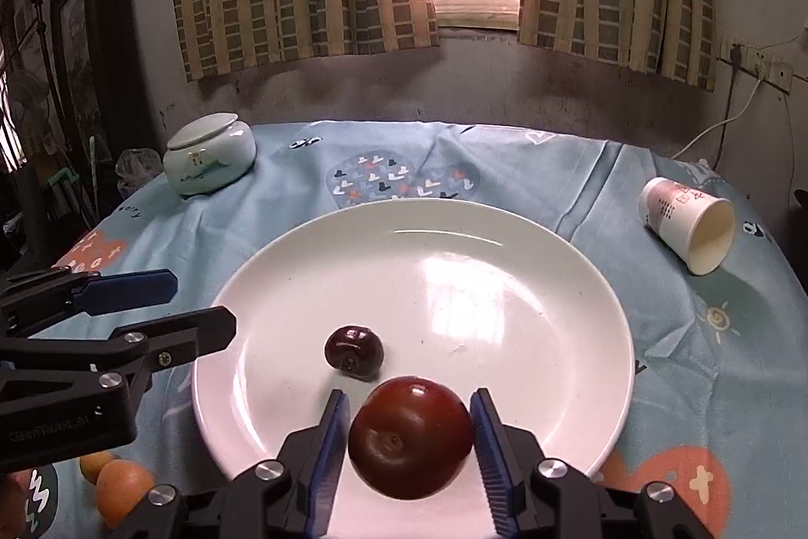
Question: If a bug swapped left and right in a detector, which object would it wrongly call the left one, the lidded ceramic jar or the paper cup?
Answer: the paper cup

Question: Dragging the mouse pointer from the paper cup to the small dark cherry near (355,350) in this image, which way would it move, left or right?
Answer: left

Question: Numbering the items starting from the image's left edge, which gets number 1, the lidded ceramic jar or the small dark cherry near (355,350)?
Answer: the lidded ceramic jar

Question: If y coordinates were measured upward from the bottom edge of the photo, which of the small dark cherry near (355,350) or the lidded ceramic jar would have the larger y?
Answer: the lidded ceramic jar

